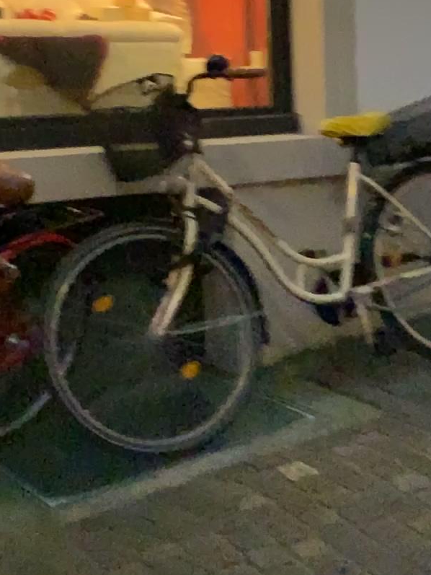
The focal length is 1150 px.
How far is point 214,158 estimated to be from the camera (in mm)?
3995

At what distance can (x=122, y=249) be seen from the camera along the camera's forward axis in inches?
139

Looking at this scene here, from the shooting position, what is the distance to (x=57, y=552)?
2810mm

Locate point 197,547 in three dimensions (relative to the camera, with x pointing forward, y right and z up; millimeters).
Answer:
(2787, -41, -621)

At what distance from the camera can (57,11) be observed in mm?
3859

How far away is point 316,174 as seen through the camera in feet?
13.1

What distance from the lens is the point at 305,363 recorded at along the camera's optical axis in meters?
4.06

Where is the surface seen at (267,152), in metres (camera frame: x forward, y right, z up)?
(4.00, 0.18, 0.47)

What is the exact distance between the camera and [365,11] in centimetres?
421

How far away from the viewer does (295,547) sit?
2.74 meters

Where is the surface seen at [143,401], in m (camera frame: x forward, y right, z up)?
(3.40, -0.21, -0.33)

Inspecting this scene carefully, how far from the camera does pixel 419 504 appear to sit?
9.57ft
